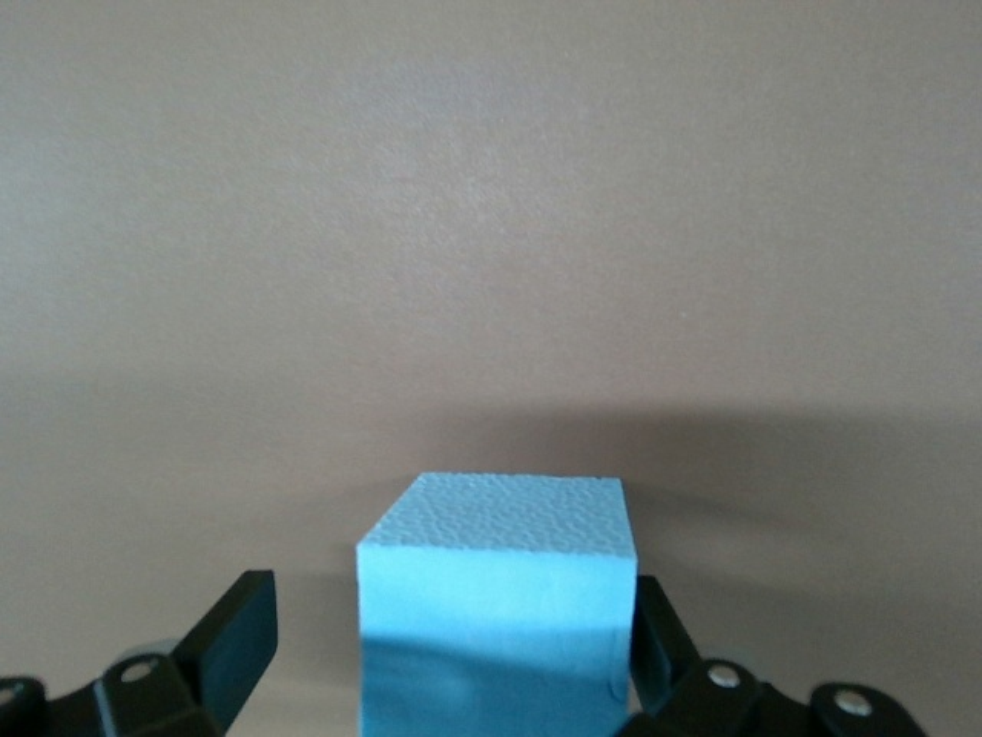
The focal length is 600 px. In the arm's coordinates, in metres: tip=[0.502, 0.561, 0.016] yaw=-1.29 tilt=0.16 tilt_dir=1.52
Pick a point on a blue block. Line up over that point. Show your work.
Blue block: pixel (496, 579)
Going straight down, the gripper lands at: (455, 587)
Offset right in the image ≈ 0.017 m
Offset up in the image ≈ 0.018 m
Image right, in the arm's axes = (cos(yaw), sin(yaw)) = (cos(-1.29), sin(-1.29)) = (0.277, -0.961)
Image up, in the arm's axes = (-sin(yaw), cos(yaw)) = (0.961, 0.277)
Move = offset right × image right + offset up × image up = 0.017 × (0.277, -0.961) + 0.018 × (0.961, 0.277) = (0.022, -0.011) m
Goal = tip + move = (0.502, 0.561) + (0.022, -0.011) = (0.524, 0.550) m
Distance to move = √(0.022² + (-0.011)²) = 0.025 m
Lined up before moving (within 0.02 m)? 0.025 ≥ 0.02, so no
